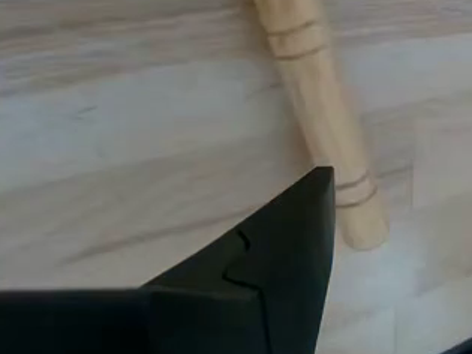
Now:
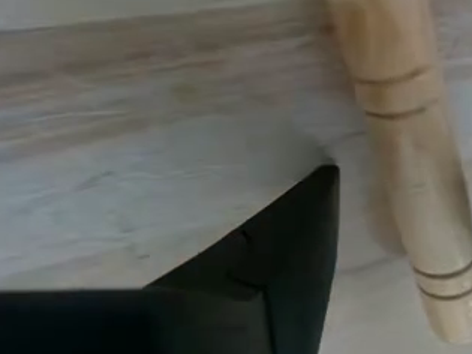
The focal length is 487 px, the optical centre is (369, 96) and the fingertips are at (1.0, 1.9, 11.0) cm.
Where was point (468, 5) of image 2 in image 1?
out of view
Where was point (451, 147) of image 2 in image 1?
[344, 90]
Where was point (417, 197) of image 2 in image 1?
[315, 117]
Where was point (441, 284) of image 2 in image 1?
[343, 193]
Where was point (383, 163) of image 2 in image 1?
[292, 95]
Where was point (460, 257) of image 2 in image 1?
[355, 171]
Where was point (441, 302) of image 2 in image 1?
[344, 210]
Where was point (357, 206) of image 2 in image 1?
[279, 145]
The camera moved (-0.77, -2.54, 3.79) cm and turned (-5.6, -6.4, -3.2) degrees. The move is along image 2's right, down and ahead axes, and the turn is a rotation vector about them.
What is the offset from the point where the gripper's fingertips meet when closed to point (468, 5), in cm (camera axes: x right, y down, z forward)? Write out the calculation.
Match in image 1: out of view, so can't triangulate
Estimated depth ≈ 9.7 cm
Right of the camera = (x - centre x) × depth / focal length = (468 - 369) × 9.7 / 487 = 2.0 cm
Down from the camera = (y - centre y) × depth / focal length = (5 - 96) × 9.7 / 487 = -1.8 cm
Offset = (right, down, depth) - fingertips = (2.0, -1.8, 9.7) - (1.0, 1.9, 11.0) = (1.0, -3.7, -1.3) cm
If I closed now, would that point be between the fingertips? no
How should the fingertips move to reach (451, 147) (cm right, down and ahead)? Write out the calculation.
Match in image 1: (344, 90)
Lens distortion: small
With the camera's turn undone = (344, 90) rotated by (5.6, 6.4, 3.2) degrees = (400, 42)
Parallax in y = 42 - 147 = -105 px
Pixels from centre = 42 - 96 = -54 px
Depth = (focal length × move down - pixels from centre × move ahead) / parallax = (487 × (-2.54) - (-54) × 3.79) / (-105) = (-1236.98 - (-204.66)) / (-105) = -1032.32 / (-105) = 9.8 cm
Right of the camera = (x - centre x) × depth / focal length = (451 - 369) × 9.8 / 487 = 1.7 cm
Down from the camera = (y - centre y) × depth / focal length = (147 - 96) × 9.8 / 487 = 1.0 cm
Offset = (right, down, depth) - fingertips = (1.7, 1.0, 9.8) - (1.0, 1.9, 11.0) = (0.7, -0.9, -1.2) cm
If I closed now, would that point be between the fingertips? maybe
